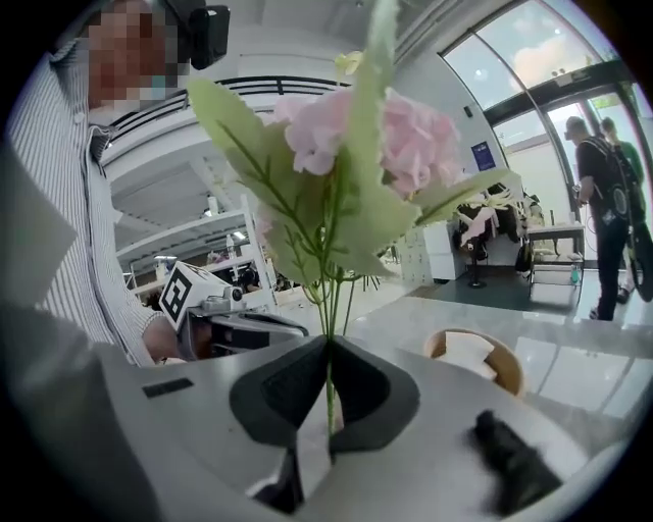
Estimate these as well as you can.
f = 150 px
Q: Estimate the distance between the camera and the spot at pixel [423, 241]. Roughly is fine.
A: Around 280 centimetres
Q: Quick one: depth of the spot at pixel [444, 264]? Roughly is fine.
A: Around 243 centimetres
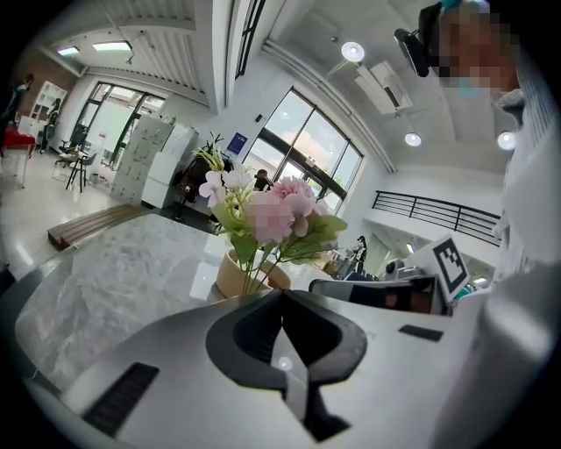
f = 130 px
Q: Estimate the distance between the camera and the spot at pixel [316, 181]. Roughly is fine.
A: Around 402 centimetres
Q: Quick one: depth of the spot at pixel [366, 158]? Roughly is fine.
A: Around 417 centimetres
